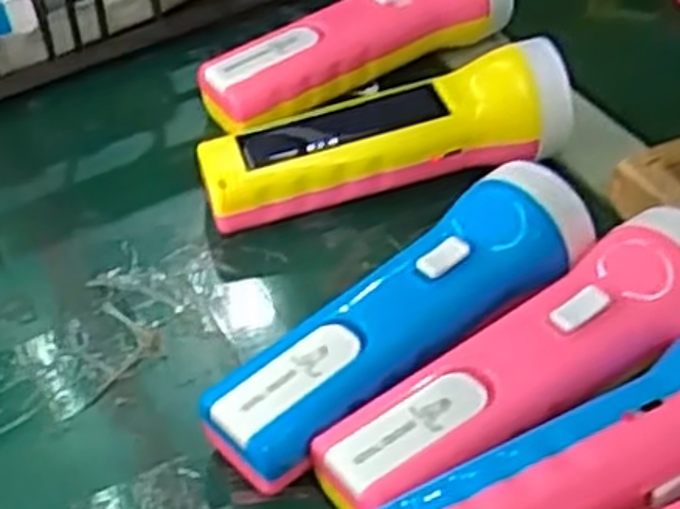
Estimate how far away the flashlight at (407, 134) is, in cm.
45.9
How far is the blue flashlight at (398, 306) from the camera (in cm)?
38.8
